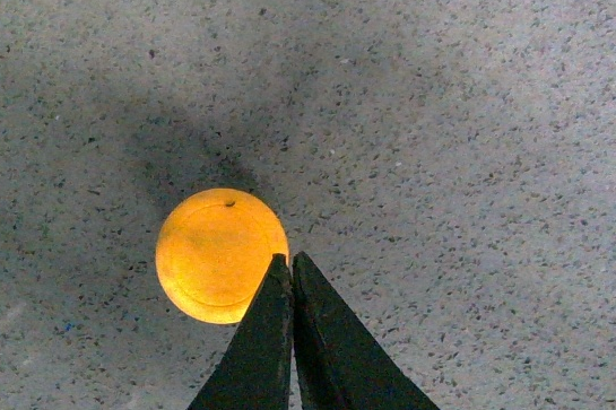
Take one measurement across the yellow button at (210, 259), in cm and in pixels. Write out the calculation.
True size ≈ 3.8 cm
Edge pixels: (174, 303), (260, 201)
Size in pixels = √((260 − 174)² + (303 − 201)²) = 133 px
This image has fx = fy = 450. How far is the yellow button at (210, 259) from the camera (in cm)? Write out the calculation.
Distance = focal length × true size / size in pixels = 450 × 3.8 / 133 = 12.9 cm
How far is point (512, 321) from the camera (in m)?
0.193
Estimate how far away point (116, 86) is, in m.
0.219
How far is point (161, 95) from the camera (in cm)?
21.7
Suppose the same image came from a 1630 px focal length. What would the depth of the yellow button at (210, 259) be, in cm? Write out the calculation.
Distance = focal length × true size / size in pixels = 1630 × 3.8 / 133 = 46.6 cm
